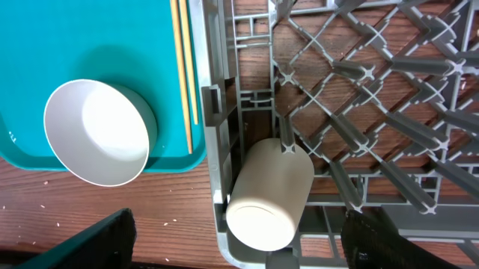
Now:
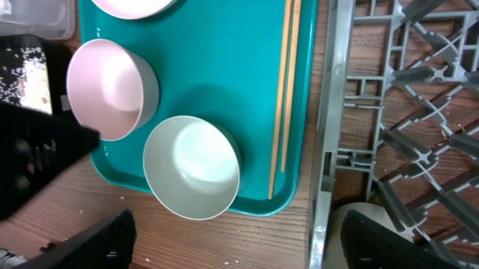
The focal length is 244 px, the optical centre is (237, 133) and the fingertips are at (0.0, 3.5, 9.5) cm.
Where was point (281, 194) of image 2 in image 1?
[200, 147]
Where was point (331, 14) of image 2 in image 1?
out of view
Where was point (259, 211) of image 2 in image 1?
[182, 167]
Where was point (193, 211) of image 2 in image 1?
[112, 179]
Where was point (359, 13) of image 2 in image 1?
out of view
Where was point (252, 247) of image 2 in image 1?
[186, 204]
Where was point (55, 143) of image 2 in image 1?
out of view
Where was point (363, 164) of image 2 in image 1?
[261, 102]
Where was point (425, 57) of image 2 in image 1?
out of view
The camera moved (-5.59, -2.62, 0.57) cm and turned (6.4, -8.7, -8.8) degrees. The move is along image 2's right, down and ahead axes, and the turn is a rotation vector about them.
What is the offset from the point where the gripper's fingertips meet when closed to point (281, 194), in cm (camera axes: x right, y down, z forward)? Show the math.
Match in image 1: (200, 147)
Lens distortion: small
Corrected for the turn = (200, 147) rotated by (-6.4, 8.7, 8.8) degrees = (233, 171)
Parallax in x = 233 - 281 = -48 px
Pixels from centre = 233 - 237 = -4 px
Depth = (focal length * move right - pixels from centre * move ahead) / parallax = (244 * (-5.59) - (-4) * 0.57) / (-48) = (-1363.96 - (-2.28)) / (-48) = -1361.68 / (-48) = 28.4 cm
Right of the camera = (x - centre x) * depth / focal length = (281 - 237) * 28.4 / 244 = 5.1 cm
Down from the camera = (y - centre y) * depth / focal length = (194 - 133) * 28.4 / 244 = 7.1 cm
From the fingertips = (right, down, depth) - fingertips = (5.1, 7.1, 28.4) - (0.0, 3.5, 9.5) = (5.1, 3.6, 18.9) cm
Between the fingers? no
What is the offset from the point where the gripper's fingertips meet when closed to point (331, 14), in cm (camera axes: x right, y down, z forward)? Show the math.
Match in image 1: out of view, so can't triangulate
Depth by eye ≈ 20.6 cm
Right of the camera ≈ 8.0 cm
Down from the camera ≈ -10.2 cm
From the fingertips = (right, down, depth) - fingertips = (8.0, -10.2, 20.6) - (0.0, 3.5, 9.5) = (8.0, -13.7, 11.1) cm
Between the fingers? no
